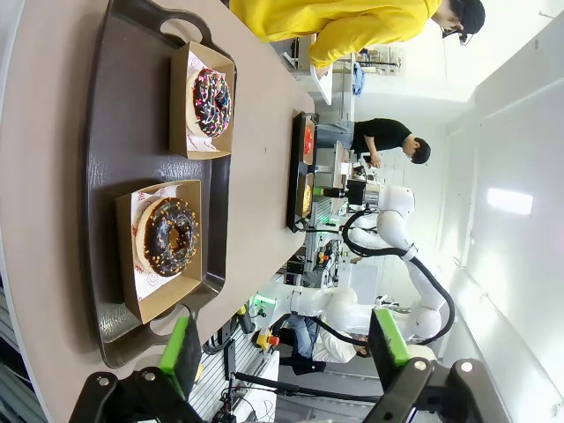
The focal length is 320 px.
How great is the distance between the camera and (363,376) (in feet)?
12.524

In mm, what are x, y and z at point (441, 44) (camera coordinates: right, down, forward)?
(2319, -2489, 3754)

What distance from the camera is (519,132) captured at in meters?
2.515

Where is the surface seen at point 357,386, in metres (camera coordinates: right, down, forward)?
(0.978, 2.188, 3.623)

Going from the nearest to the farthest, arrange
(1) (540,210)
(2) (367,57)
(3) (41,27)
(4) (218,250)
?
(3) (41,27)
(4) (218,250)
(1) (540,210)
(2) (367,57)

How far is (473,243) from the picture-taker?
358.6cm

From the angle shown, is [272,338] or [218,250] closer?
[218,250]

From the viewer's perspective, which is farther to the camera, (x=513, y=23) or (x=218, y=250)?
(x=513, y=23)

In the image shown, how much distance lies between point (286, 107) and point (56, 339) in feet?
2.621

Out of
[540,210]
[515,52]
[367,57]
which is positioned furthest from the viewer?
[367,57]

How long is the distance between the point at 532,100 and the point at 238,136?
309.7 cm

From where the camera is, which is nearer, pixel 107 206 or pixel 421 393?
pixel 421 393

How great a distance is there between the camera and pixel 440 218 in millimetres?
4425

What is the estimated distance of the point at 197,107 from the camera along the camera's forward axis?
36.8 cm

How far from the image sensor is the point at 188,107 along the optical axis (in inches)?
14.24

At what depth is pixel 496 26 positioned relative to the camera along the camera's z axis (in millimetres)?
2615

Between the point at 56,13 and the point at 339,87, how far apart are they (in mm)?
4032

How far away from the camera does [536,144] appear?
219.8 cm

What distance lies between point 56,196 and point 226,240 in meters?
0.310

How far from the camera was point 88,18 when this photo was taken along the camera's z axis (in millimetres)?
219

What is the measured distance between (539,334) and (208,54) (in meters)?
2.864

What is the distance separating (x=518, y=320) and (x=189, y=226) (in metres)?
3.069

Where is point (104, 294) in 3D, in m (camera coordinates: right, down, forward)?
(-0.186, 0.083, 0.293)
